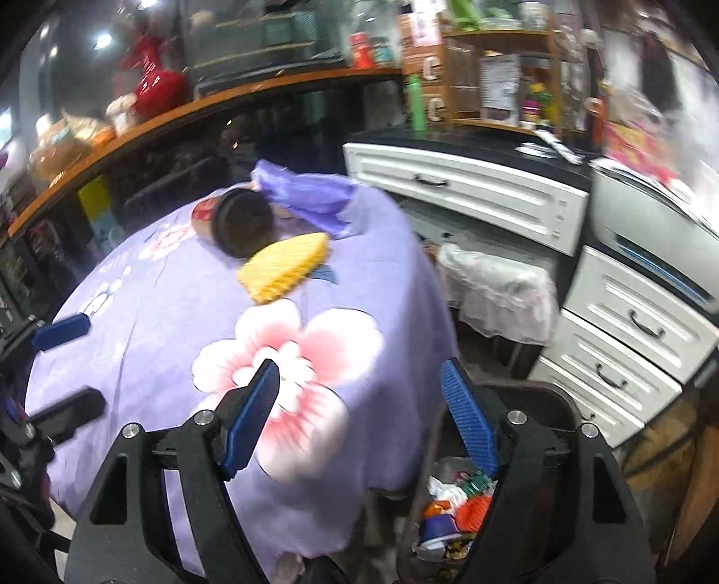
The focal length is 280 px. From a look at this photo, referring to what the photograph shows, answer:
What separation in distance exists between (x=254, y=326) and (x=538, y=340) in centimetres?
65.5

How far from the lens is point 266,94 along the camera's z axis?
0.686 metres

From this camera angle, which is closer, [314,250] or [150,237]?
[314,250]

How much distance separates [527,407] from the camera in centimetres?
32.3

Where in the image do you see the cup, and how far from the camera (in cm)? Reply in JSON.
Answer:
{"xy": [233, 220], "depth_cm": 28.9}

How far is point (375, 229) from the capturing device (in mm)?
338

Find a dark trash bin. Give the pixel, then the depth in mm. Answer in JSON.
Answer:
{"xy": [557, 404], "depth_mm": 286}

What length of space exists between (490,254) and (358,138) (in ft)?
1.852

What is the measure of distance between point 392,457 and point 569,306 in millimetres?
552

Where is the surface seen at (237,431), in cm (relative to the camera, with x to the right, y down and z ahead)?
(-3.7, 4.2, 6.9)

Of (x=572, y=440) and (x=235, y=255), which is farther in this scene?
(x=235, y=255)

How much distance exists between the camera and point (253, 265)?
0.281m

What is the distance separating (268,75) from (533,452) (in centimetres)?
103.3

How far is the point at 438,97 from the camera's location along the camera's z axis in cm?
75.2

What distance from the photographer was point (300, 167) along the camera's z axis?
1544 mm

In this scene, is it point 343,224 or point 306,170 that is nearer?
point 343,224

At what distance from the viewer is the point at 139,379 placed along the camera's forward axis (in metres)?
0.195

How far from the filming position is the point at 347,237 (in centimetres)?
33.2

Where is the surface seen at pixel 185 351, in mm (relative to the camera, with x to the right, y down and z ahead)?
(-166, 58, 219)
